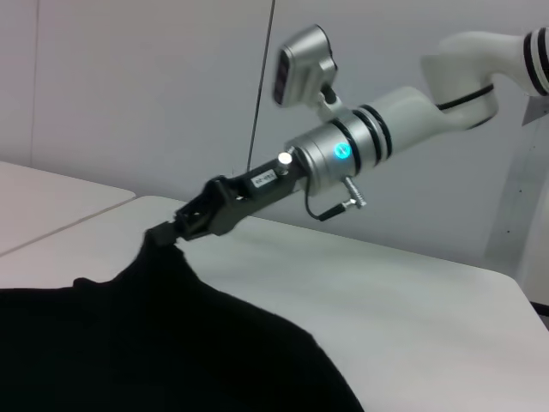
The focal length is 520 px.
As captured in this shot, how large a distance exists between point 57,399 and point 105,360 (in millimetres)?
49

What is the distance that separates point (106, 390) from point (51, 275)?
21.7cm

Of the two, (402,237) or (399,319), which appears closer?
(399,319)

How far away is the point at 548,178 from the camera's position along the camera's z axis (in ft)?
5.736

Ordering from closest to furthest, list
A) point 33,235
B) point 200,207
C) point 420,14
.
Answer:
point 200,207
point 33,235
point 420,14

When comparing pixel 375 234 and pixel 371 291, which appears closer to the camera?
pixel 371 291

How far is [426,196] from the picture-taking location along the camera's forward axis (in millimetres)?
802

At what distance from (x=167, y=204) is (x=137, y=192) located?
0.100 meters

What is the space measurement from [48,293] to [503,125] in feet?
2.110

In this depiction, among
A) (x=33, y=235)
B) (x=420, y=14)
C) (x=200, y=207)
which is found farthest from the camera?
(x=420, y=14)

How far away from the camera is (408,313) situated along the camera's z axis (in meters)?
0.570

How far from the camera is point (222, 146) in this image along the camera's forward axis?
849 millimetres

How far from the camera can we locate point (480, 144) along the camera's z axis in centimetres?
77.5

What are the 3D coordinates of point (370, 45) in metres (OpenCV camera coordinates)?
(0.149, -0.240, 0.773)

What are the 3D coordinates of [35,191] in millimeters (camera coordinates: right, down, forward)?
(-345, -25, 780)

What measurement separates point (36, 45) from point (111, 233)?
41.7 centimetres

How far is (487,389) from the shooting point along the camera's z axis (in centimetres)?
44.5

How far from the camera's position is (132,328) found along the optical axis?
0.410 m

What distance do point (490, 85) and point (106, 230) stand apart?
47.4 centimetres

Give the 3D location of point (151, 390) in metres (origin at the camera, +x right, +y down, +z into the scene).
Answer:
(-0.077, 0.120, 0.346)

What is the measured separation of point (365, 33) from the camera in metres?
0.771

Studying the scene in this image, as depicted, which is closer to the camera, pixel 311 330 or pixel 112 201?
pixel 311 330

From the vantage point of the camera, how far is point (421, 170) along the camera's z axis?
79.6 centimetres
